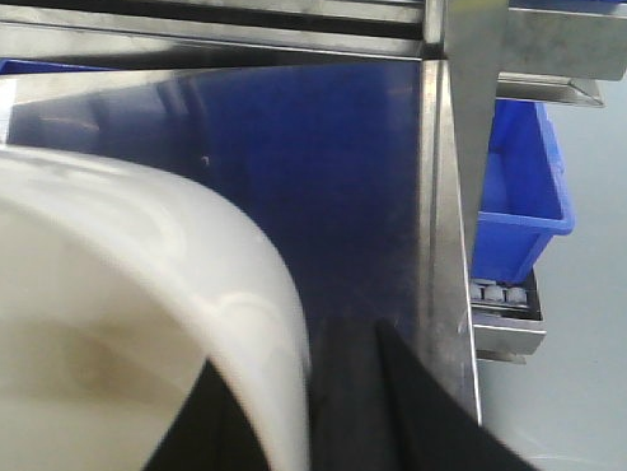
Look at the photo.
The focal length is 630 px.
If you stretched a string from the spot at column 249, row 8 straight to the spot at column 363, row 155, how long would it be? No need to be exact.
18 centimeters.
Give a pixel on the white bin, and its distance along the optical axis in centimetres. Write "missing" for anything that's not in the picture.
column 62, row 331, 17 centimeters
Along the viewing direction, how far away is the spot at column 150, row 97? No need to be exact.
51 centimeters.
